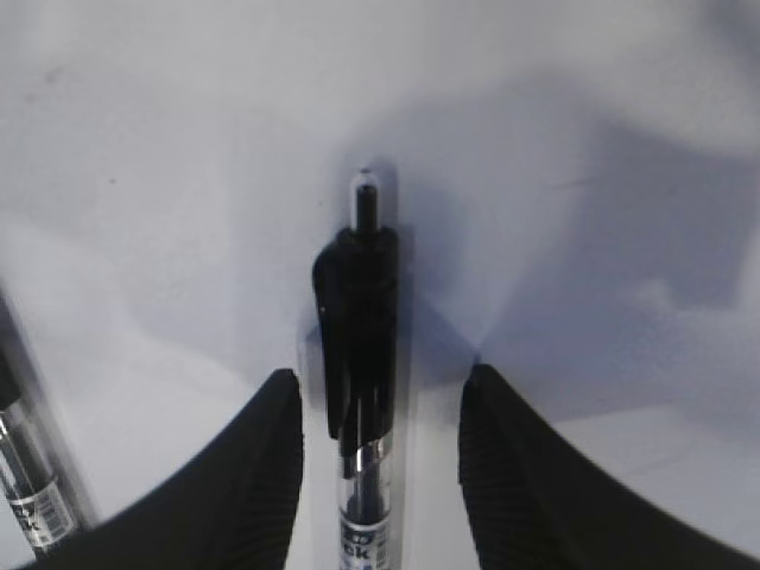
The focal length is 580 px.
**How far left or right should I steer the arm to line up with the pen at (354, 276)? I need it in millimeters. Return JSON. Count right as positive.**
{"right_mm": -4}

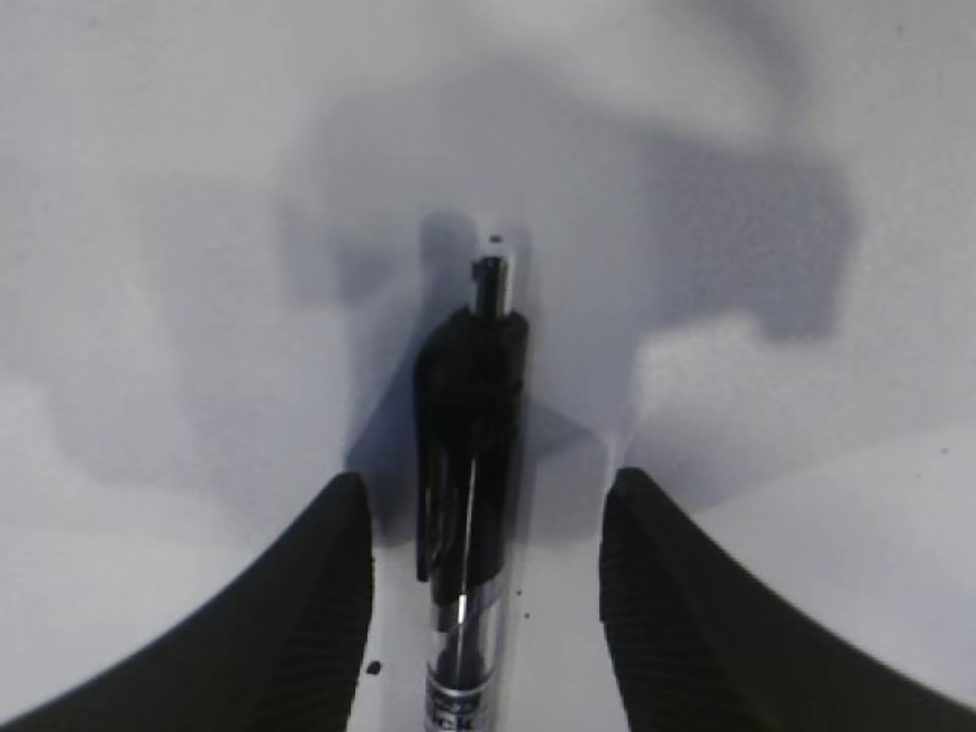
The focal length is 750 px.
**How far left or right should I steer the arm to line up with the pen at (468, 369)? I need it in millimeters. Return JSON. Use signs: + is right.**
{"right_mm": -2}

